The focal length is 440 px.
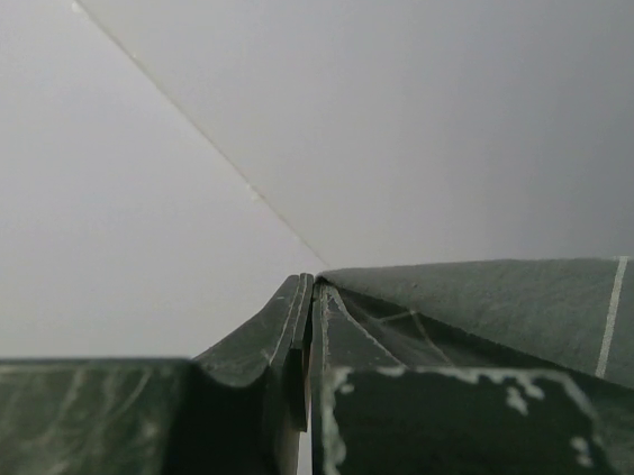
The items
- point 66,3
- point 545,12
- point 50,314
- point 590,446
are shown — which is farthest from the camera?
point 50,314

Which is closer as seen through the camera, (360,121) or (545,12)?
(545,12)

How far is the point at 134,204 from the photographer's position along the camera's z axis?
377 mm

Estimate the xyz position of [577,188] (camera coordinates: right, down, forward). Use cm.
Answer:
(18.8, -3.6, 31.0)

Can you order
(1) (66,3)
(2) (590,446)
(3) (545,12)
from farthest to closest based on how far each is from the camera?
(1) (66,3) → (3) (545,12) → (2) (590,446)

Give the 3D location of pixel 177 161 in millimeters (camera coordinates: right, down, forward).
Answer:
(-118, -65, 374)

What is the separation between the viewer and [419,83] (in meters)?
0.308

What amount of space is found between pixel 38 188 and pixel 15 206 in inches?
1.01

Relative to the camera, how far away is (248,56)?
335 mm

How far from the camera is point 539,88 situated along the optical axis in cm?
28.5

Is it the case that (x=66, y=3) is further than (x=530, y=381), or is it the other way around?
(x=66, y=3)

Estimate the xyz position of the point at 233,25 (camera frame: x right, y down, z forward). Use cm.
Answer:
(-6.2, -15.8, 32.6)

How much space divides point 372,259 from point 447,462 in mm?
374

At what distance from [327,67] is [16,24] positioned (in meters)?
0.237

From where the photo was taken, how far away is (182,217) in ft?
1.260

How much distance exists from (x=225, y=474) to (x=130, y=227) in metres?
0.367

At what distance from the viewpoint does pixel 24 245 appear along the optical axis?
0.379 metres

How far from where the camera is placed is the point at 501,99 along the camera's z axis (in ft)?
0.972

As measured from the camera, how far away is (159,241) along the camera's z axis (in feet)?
1.269

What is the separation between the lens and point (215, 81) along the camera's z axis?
0.353 m

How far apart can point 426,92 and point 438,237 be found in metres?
0.118

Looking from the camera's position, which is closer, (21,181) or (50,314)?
(21,181)

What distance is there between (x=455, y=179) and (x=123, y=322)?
1.043ft
